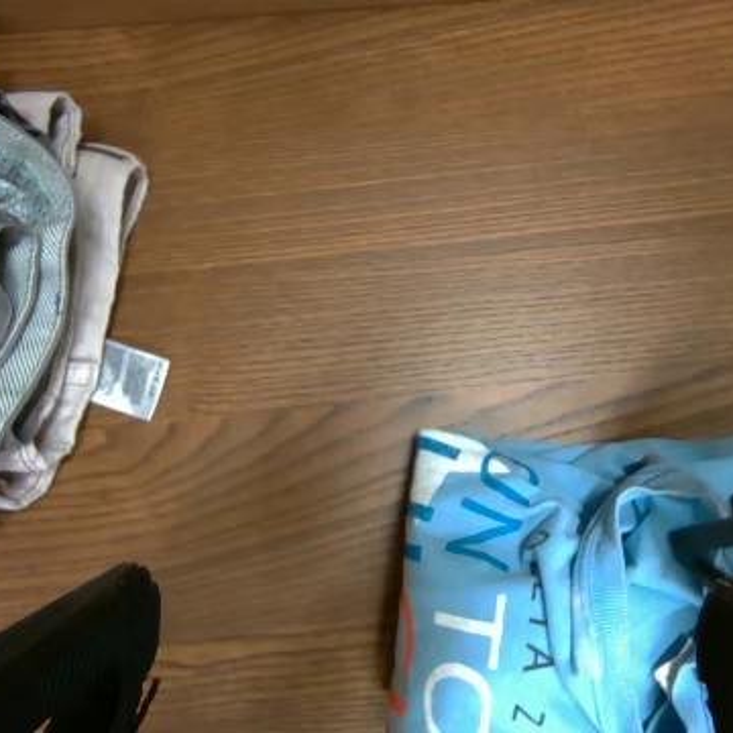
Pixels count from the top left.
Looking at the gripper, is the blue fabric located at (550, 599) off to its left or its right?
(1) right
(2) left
1
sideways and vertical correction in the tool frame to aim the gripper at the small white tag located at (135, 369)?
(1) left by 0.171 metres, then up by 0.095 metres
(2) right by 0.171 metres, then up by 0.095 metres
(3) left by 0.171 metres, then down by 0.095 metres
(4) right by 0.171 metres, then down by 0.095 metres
3
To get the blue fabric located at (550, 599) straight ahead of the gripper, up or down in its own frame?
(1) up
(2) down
2
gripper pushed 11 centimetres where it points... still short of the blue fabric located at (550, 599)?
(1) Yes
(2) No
1
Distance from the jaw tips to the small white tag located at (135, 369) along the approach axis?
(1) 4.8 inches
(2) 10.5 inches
2
